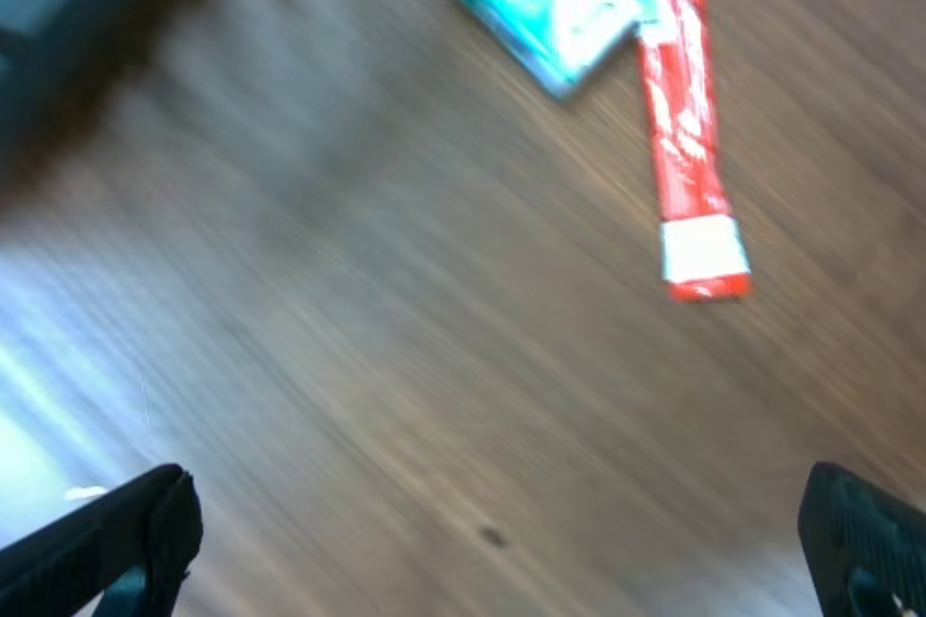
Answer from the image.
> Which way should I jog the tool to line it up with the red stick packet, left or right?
Right.
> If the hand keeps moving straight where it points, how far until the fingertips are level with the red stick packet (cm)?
17.9 centimeters.
